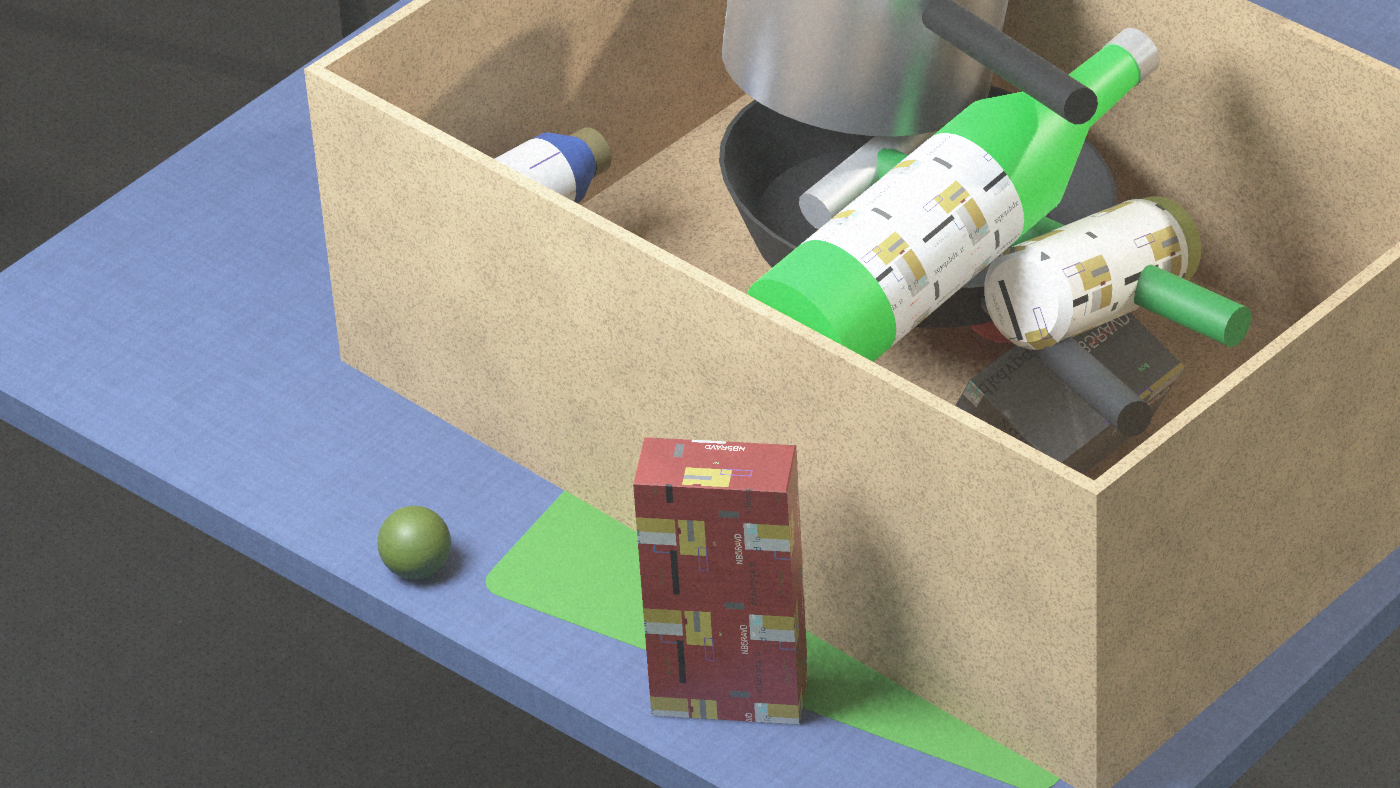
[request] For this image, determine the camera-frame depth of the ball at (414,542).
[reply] 9.2 ft
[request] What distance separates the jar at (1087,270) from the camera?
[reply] 9.1 ft
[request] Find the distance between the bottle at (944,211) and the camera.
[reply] 8.9 ft
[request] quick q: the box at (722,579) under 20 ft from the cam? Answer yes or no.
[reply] yes
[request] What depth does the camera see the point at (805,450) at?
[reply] 8.8 ft
